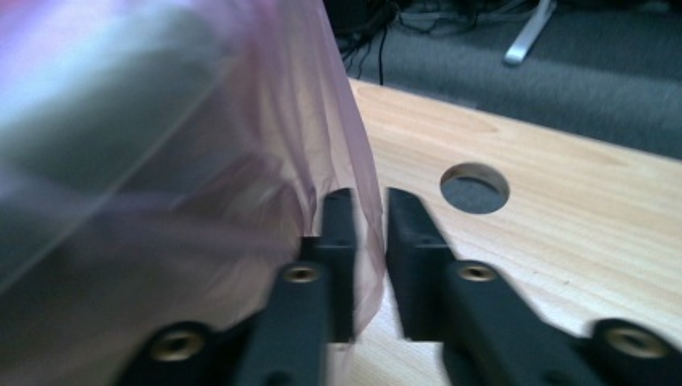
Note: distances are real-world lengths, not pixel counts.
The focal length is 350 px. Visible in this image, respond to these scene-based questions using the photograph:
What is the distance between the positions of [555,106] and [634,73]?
0.35m

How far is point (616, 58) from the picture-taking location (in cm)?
132.6

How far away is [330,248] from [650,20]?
200.9cm

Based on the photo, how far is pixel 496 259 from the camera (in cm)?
22.3

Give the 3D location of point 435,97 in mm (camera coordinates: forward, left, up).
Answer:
(1328, -360, 363)

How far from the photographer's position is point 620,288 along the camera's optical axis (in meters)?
0.20

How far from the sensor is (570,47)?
1.40 metres

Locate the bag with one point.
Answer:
(160, 161)

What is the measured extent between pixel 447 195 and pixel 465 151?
0.143 feet

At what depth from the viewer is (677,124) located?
1.10 metres

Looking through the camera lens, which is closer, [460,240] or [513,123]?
[460,240]

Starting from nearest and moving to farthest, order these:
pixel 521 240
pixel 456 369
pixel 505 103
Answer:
pixel 456 369
pixel 521 240
pixel 505 103

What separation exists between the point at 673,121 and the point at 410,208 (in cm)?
147.2

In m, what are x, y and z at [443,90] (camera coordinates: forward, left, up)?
(1.341, -0.395, 0.392)

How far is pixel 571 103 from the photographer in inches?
47.79

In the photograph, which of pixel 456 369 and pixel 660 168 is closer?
pixel 456 369

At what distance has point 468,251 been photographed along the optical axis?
229 millimetres

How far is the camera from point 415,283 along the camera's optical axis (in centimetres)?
7.7
